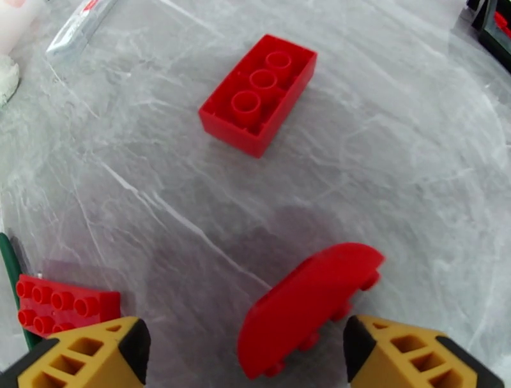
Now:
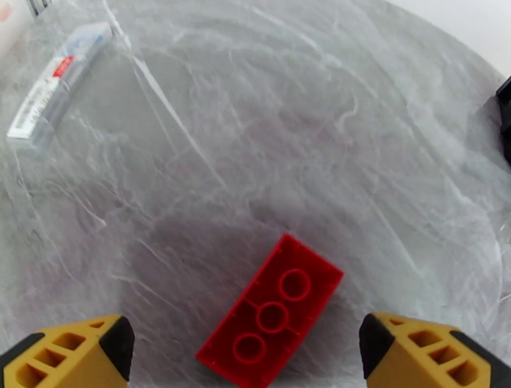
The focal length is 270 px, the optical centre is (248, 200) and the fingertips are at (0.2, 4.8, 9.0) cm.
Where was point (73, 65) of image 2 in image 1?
[100, 1]
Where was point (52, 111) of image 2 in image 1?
[85, 28]
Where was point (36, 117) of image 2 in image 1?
[72, 32]
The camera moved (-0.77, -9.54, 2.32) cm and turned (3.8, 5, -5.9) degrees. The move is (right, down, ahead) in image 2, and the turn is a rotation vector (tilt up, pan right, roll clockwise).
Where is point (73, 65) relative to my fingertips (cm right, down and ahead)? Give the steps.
Same point in image 1: (100, 1)
Lens distortion: too large to triangulate
Estimated depth ≈ 14.6 cm
Right of the camera ≈ -13.1 cm
Down from the camera ≈ -10.1 cm
From the fingertips = (right, down, depth) - fingertips = (-13.1, -10.1, 14.6) - (0.2, 4.8, 9.0) = (-13.3, -14.9, 5.6) cm
Would the fingertips close on that exact spot? no
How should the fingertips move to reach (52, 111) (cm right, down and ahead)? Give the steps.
Same point in image 1: (85, 28)
Lens distortion: too large to triangulate
Estimated depth ≈ 13.7 cm
Right of the camera ≈ -13.5 cm
Down from the camera ≈ -6.1 cm
From the fingertips = (right, down, depth) - fingertips = (-13.5, -6.1, 13.7) - (0.2, 4.8, 9.0) = (-13.7, -10.9, 4.7) cm
Would the fingertips close on that exact spot? no
